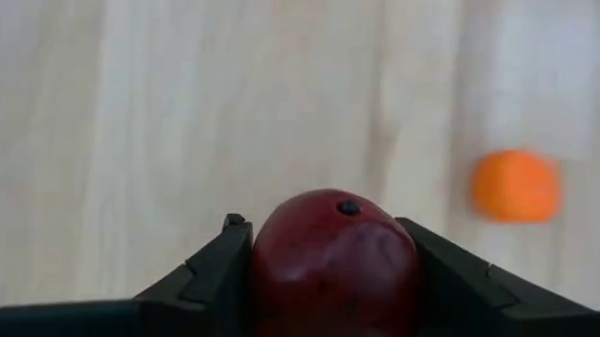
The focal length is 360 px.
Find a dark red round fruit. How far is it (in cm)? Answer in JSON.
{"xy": [335, 270], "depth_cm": 7.3}
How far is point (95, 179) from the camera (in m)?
0.170
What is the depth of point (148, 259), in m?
0.173
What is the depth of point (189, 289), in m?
0.065
